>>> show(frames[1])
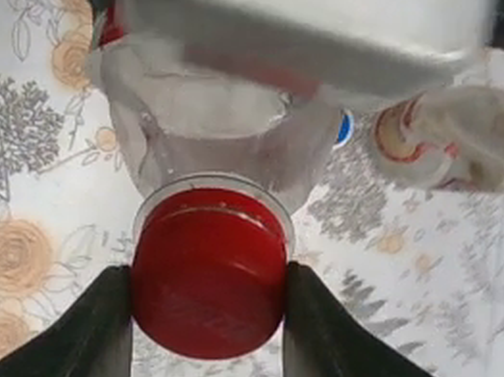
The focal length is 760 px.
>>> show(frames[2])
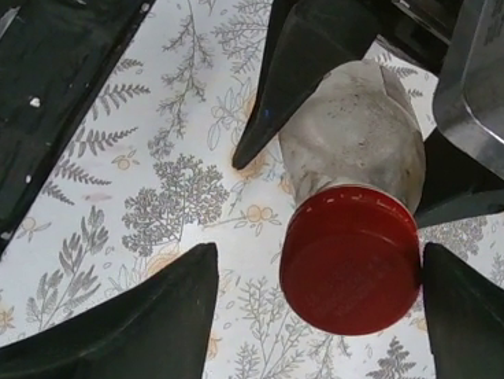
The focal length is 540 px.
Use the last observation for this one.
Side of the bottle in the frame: right.
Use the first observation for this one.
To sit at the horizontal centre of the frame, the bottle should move left.
